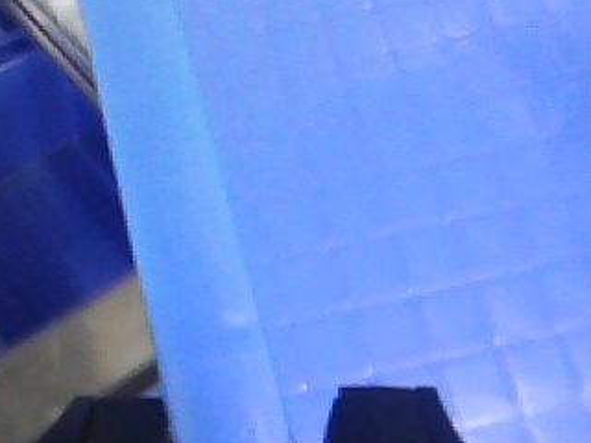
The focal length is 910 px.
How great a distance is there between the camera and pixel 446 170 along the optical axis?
0.990 ft

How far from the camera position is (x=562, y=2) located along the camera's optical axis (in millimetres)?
333

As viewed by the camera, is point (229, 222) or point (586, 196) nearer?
point (229, 222)

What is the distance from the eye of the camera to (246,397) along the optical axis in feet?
0.369

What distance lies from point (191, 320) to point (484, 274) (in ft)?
0.603

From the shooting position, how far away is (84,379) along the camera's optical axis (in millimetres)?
380

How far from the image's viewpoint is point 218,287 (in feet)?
0.392

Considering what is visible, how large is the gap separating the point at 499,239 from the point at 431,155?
0.035 meters

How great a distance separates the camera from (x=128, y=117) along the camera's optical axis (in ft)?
0.421

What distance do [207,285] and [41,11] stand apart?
1.497ft

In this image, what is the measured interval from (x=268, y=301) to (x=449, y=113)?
0.090 meters

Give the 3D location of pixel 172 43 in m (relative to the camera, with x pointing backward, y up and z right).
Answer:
(-0.136, 0.027, -0.019)

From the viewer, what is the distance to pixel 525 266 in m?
0.289

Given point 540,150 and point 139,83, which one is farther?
point 540,150

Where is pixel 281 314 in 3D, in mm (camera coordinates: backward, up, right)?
(-284, -29, -4)

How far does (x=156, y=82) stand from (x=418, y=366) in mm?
159

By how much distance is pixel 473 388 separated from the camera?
0.883 feet

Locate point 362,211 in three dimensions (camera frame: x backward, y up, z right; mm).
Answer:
(-292, 3, 21)

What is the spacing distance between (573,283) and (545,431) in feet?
0.161

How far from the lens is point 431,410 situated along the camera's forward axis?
10.6cm
